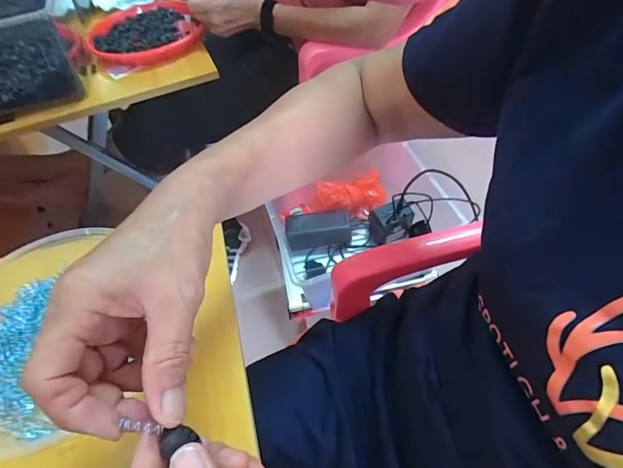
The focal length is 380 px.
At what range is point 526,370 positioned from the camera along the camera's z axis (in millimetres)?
220

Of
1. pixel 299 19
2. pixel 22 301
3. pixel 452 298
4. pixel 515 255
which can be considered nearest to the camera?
pixel 515 255

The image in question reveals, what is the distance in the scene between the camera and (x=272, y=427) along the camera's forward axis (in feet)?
1.25

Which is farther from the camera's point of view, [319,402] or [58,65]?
[58,65]

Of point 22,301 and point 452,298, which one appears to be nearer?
point 452,298

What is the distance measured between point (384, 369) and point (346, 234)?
0.40m

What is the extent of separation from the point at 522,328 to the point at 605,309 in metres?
0.05

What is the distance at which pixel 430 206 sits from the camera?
0.67 metres

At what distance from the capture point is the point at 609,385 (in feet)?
0.56

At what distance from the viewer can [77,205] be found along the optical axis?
3.604 feet

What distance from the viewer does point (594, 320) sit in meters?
0.18

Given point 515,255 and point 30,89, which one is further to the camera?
point 30,89

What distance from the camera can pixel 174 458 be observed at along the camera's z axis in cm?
18.3

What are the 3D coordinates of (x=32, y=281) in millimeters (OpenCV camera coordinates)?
(-260, 44, 362)

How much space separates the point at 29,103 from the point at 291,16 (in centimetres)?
46.3

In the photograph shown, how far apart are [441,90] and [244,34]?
577mm

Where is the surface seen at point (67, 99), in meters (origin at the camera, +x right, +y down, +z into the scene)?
(-0.418, -0.231, 0.662)

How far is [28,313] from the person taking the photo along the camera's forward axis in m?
0.34

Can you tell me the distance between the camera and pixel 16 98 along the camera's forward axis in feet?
2.05

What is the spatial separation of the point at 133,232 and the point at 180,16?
0.81 meters

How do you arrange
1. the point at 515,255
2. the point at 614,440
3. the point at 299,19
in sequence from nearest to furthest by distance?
the point at 614,440 < the point at 515,255 < the point at 299,19

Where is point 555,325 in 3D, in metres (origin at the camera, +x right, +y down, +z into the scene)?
(0.121, 0.045, 0.190)

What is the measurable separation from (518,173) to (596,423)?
13.0 cm
